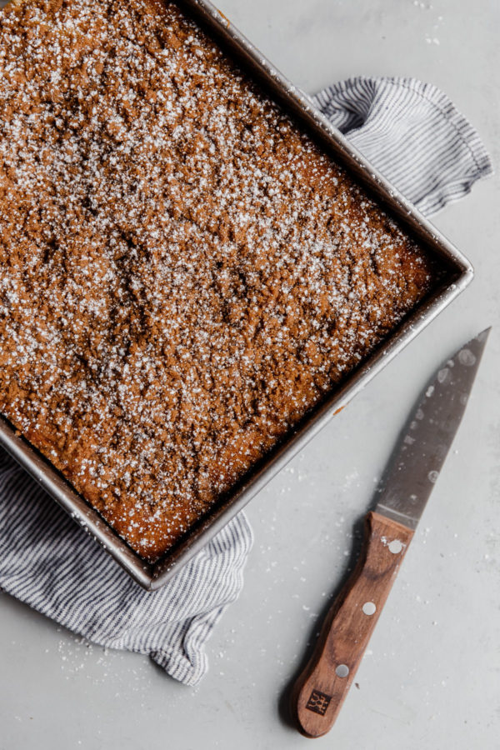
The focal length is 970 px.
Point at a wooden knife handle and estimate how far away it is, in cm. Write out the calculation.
Position in the image: (349, 626)
Opposite edges: (306, 736), (394, 521)
Apparent span = sqrt((394 - 306)**2 + (736 - 521)**2) = 232 px
Actual span ~ 11.9 cm
Distance from the camera = focal length * actual span / apparent span = 970 * 11.9 / 232 = 49.8 cm
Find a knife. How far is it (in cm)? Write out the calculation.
Position in the image: (386, 538)
Opposite edges: (306, 735), (489, 328)
Apparent span = sqrt((489 - 306)**2 + (735 - 328)**2) = 446 px
Actual span ~ 23.0 cm
Distance from the camera = focal length * actual span / apparent span = 970 * 23.0 / 446 = 50.0 cm
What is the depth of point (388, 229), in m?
0.433
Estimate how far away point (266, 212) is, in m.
0.429
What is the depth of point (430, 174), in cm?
50.2
